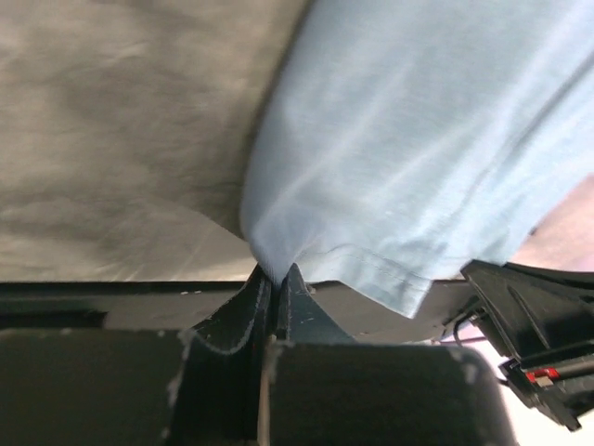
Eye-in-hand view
<question>Camera distance of point (83, 191)?</question>
<answer>9.6 cm</answer>
<question>Can you see whether point (183, 278) or point (355, 326) is farther from the camera?</question>
<answer>Point (355, 326)</answer>
<question>Please report the distance between the lens and point (435, 322).</question>
<answer>44.4 cm</answer>
<question>Give me the range from the camera to point (496, 311).</question>
<answer>27.6 cm</answer>
<question>Estimate the camera's range to point (426, 265).</question>
<answer>20.2 cm</answer>
<question>Give me the depth of point (452, 225).</question>
<answer>20.0 cm</answer>
